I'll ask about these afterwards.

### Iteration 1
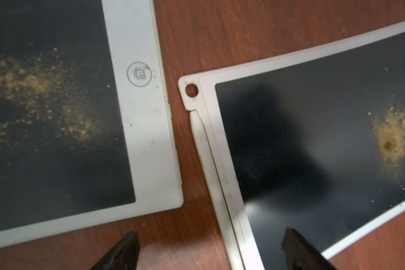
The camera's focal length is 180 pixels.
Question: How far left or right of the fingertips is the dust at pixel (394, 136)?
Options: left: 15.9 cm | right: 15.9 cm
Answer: right: 15.9 cm

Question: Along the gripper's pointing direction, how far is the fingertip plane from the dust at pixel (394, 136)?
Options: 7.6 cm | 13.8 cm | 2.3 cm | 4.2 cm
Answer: 7.6 cm


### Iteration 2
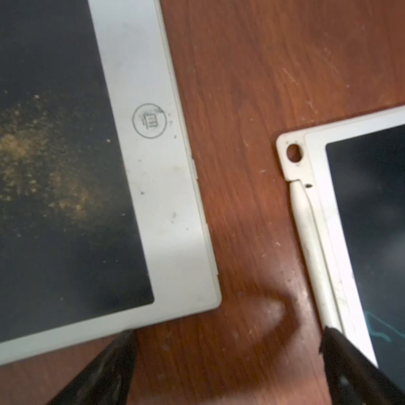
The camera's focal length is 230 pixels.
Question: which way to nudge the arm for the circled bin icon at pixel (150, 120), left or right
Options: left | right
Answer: left

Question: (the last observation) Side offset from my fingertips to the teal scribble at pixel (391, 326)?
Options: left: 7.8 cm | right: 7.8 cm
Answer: right: 7.8 cm


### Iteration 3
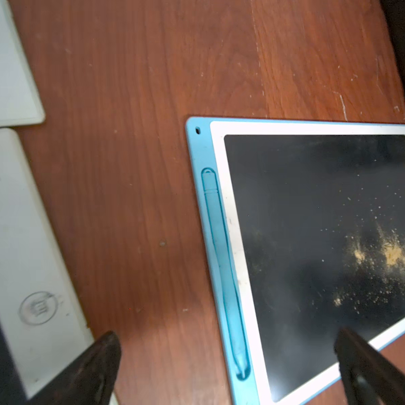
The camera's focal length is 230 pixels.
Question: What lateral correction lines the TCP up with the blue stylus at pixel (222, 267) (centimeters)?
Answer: left: 0.5 cm

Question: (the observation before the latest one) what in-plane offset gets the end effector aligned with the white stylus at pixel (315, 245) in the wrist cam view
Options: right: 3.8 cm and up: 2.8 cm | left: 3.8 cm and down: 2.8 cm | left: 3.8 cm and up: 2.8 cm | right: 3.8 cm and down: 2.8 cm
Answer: right: 3.8 cm and up: 2.8 cm

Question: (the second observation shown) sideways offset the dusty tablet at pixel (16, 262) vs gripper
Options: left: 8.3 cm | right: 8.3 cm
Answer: left: 8.3 cm

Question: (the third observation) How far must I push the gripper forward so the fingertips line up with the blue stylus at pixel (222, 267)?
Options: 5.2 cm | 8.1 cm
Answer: 5.2 cm

